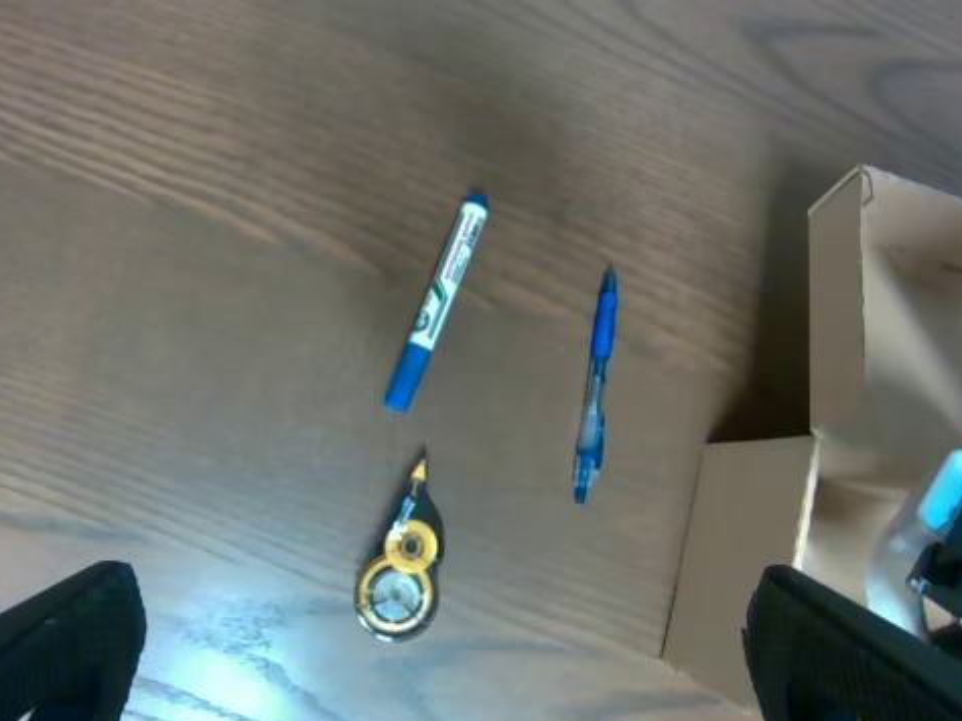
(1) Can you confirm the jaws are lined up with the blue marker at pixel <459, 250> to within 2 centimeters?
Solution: No
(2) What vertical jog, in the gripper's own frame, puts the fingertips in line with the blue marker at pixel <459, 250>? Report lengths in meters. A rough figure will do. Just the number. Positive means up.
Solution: -0.04
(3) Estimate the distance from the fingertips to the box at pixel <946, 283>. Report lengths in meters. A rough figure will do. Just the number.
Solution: 0.39
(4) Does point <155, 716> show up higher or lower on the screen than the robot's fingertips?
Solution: Lower
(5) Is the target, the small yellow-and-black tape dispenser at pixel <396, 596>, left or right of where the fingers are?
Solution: left
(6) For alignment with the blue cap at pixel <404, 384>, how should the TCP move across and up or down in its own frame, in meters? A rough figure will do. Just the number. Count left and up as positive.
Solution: 0.02, -0.10
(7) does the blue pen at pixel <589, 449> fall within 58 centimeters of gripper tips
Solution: Yes
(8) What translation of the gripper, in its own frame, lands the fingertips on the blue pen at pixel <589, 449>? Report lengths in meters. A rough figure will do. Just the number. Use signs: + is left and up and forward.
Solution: -0.09, -0.15, 0.26
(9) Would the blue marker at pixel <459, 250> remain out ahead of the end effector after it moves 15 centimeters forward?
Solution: Yes
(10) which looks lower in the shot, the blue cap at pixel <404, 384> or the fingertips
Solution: The fingertips
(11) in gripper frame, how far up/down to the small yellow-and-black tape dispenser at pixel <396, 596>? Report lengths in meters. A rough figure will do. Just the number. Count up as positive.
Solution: -0.20
